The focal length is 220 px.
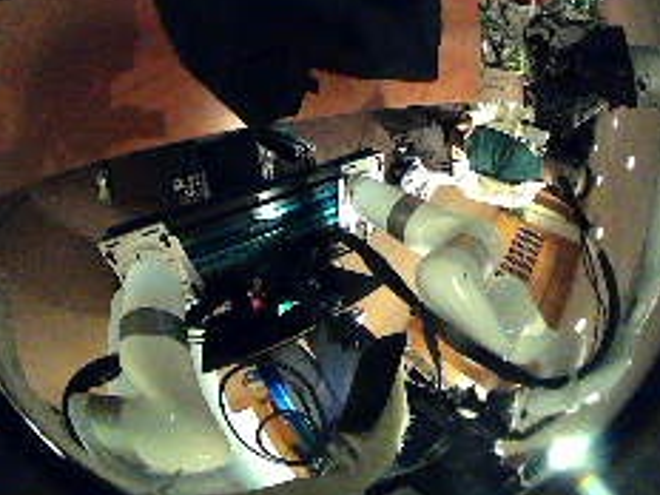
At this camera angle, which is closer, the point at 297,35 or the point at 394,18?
the point at 297,35

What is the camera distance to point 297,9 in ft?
0.508

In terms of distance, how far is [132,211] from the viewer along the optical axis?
0.738 meters

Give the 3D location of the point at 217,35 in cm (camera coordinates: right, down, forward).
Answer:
(-12.8, -21.8, 13.7)

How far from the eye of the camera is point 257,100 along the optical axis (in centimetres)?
21.3

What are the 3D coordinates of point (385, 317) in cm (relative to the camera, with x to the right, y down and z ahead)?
(85.1, 113.0, 347.1)

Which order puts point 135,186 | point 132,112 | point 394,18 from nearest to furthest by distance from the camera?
point 132,112 < point 394,18 < point 135,186

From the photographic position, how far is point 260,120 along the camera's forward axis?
231mm

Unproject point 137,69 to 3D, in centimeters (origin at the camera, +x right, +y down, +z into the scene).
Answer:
(-20.9, -16.2, 11.8)

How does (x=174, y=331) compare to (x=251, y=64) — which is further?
(x=174, y=331)

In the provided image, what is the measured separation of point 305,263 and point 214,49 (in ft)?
1.501

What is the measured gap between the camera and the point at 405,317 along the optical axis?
4.242m

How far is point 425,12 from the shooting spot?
24.4 centimetres

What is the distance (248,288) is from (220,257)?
11.3cm

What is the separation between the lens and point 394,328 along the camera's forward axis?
421.8 cm

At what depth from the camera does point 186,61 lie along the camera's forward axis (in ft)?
0.460

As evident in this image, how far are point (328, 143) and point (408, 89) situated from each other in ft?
2.918

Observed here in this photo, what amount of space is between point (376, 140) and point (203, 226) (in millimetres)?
1362

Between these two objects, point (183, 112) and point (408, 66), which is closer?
point (183, 112)

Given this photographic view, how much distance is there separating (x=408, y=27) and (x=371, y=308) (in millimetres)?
2951

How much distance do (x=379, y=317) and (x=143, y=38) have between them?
3570 millimetres

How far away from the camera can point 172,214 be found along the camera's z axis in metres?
0.301

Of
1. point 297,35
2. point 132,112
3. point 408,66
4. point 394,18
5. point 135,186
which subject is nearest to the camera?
point 132,112
